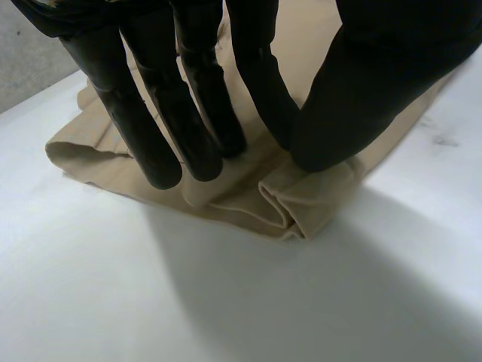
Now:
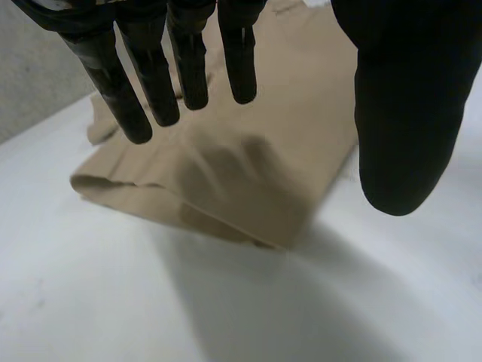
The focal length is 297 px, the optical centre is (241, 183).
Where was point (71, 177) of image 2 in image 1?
[48, 145]
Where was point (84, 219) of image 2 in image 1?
[62, 200]
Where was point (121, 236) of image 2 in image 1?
[106, 224]
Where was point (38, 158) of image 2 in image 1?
[24, 130]
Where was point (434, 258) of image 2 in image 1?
out of view
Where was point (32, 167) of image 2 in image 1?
[16, 140]
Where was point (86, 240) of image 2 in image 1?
[61, 227]
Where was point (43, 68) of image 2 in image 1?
[36, 32]
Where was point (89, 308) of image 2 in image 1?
[50, 329]
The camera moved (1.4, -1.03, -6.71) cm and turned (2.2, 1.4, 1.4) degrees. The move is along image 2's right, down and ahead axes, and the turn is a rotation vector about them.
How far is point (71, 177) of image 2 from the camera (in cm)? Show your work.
In image 1: (48, 145)
Lens distortion: small
Corrected for the turn = (48, 145) rotated by (-2.2, -1.4, -1.4) degrees = (38, 161)
Parallax in x = 38 - 71 = -33 px
Pixels from centre = 38 - 241 = -203 px
Depth = (focal length · move right - pixels from centre · move ahead) / parallax = (297 · 1.4 - (-203) · (-6.71)) / (-33) = (415.8 - 1362.13) / (-33) = -946.33 / (-33) = 28.7 cm
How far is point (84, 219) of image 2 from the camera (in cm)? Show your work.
In image 1: (62, 200)
Lens distortion: small
Corrected for the turn = (62, 200) rotated by (-2.2, -1.4, -1.4) degrees = (52, 216)
Parallax in x = 52 - 84 = -32 px
Pixels from centre = 52 - 241 = -189 px
Depth = (focal length · move right - pixels from centre · move ahead) / parallax = (297 · 1.4 - (-189) · (-6.71)) / (-32) = (415.8 - 1268.19) / (-32) = -852.39 / (-32) = 26.6 cm
